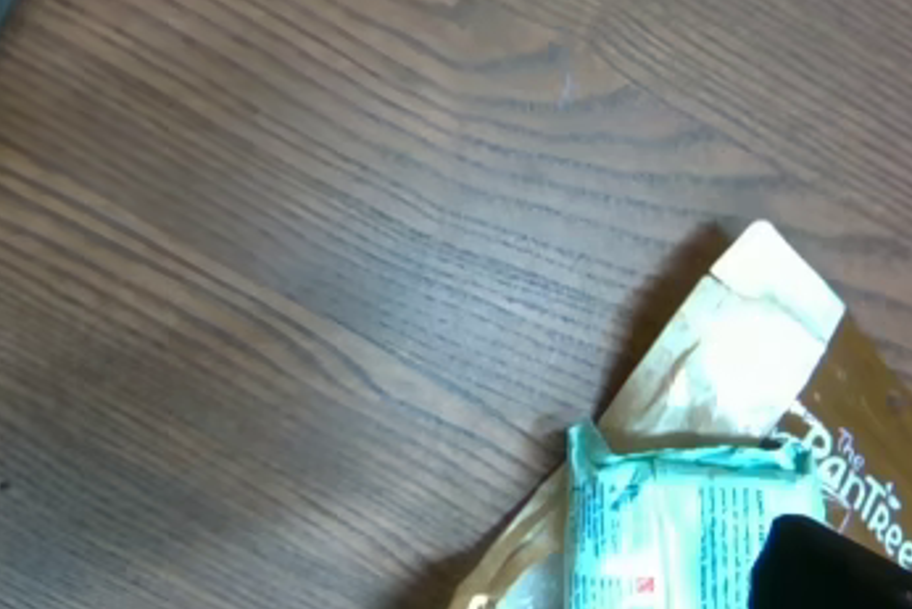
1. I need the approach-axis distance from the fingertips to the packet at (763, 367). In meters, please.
0.153
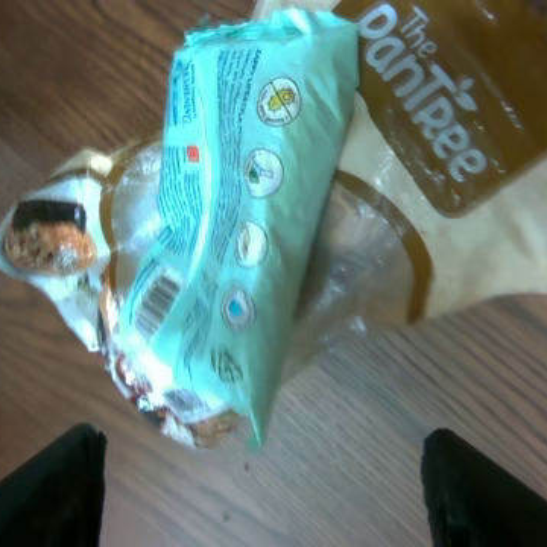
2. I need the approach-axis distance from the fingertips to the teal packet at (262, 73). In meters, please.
0.072
